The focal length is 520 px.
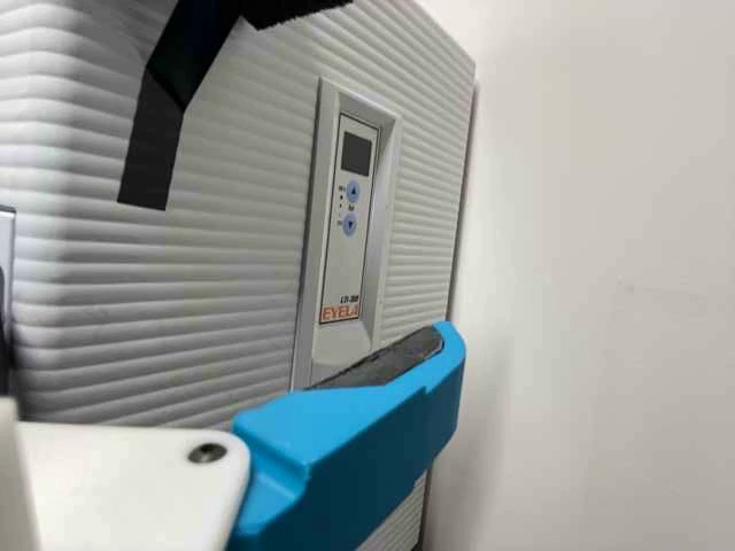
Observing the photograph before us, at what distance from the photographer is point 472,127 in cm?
34.7

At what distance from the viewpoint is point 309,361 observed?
0.25 metres

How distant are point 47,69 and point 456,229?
0.806 ft

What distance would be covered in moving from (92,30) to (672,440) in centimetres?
30.8

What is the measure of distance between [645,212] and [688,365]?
81mm

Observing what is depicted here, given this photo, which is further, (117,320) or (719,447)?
(719,447)

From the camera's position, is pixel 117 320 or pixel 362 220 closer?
pixel 117 320

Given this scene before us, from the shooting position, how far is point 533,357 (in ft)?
1.03

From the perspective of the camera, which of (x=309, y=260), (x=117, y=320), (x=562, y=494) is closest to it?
(x=117, y=320)

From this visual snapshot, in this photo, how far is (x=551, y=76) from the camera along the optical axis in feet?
1.02

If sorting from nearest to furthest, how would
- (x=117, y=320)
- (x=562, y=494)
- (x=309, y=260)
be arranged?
(x=117, y=320)
(x=309, y=260)
(x=562, y=494)

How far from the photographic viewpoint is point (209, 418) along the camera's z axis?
0.21 metres

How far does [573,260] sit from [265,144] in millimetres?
189

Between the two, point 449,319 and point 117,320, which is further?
point 449,319

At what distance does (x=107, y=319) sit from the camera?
0.17m

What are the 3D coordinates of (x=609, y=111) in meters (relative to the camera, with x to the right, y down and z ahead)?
(0.135, -0.091, 0.290)

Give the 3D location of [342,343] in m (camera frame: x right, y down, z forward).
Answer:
(-0.012, 0.036, 0.265)

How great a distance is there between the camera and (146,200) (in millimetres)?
178

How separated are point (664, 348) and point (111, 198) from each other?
26.5cm

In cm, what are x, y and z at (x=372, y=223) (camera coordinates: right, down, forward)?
(0.3, -2.7, 27.4)

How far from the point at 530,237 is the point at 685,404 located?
12.1 centimetres

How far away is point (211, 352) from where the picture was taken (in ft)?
0.67

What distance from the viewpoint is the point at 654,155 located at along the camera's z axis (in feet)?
0.90
